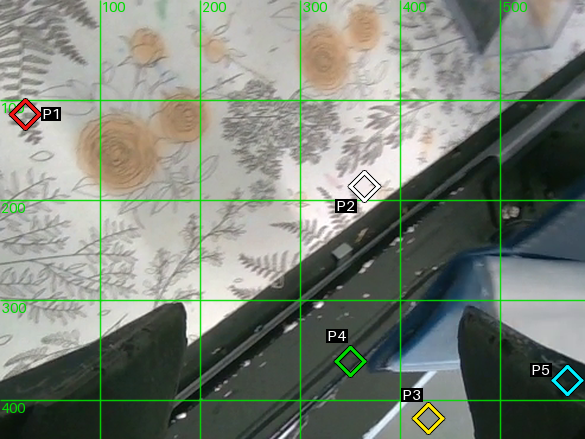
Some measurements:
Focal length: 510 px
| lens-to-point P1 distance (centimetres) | 24.8 |
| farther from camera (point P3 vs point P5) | point P3 |
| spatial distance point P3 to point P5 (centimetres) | 37.6 |
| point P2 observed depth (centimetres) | 36.6 |
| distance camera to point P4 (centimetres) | 37.1 |
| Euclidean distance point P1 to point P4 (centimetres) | 25.8 |
